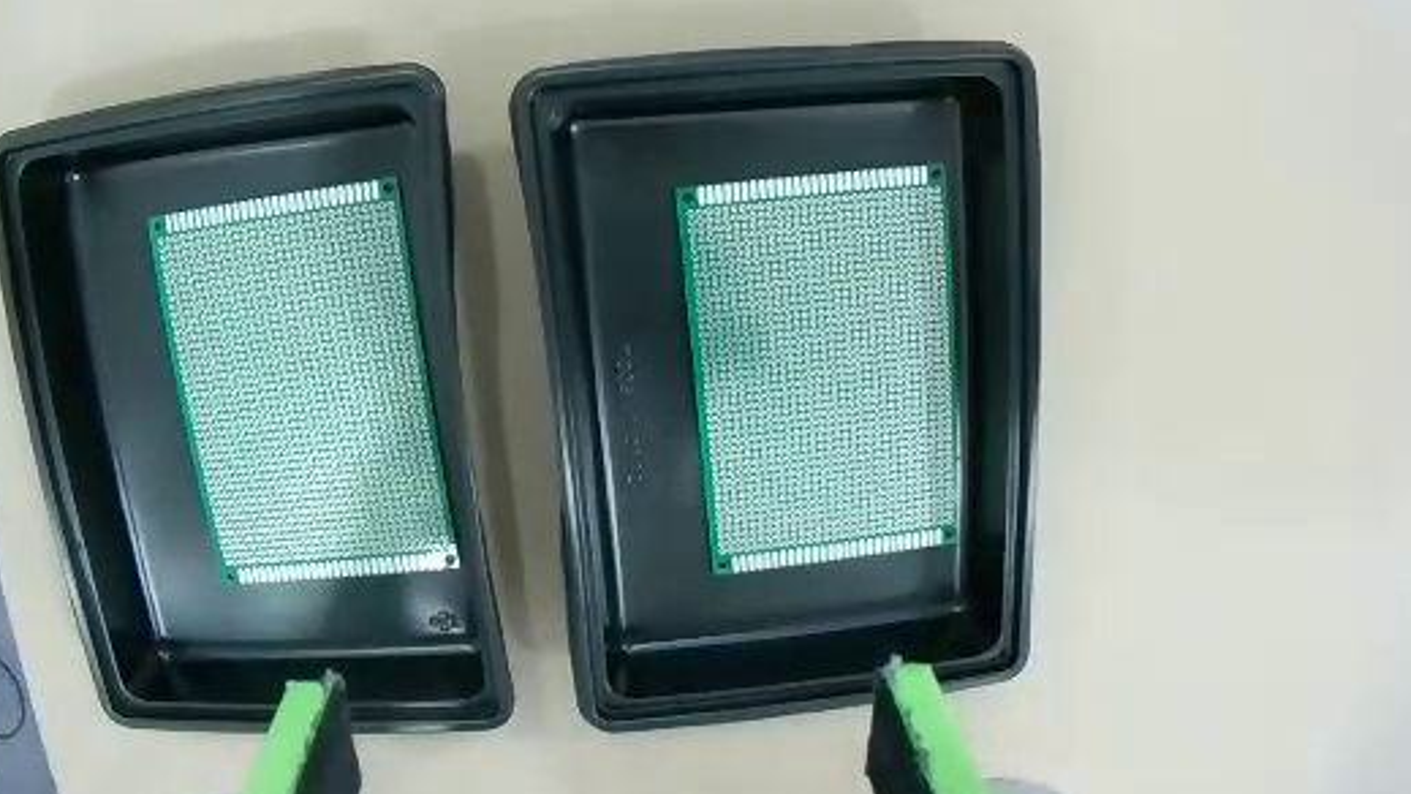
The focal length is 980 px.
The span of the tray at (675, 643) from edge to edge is 135 mm.
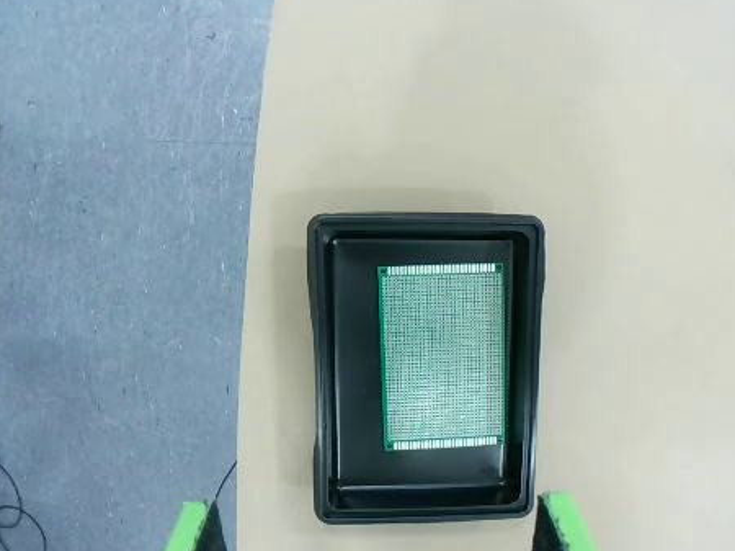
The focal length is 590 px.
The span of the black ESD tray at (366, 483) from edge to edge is 132 mm.
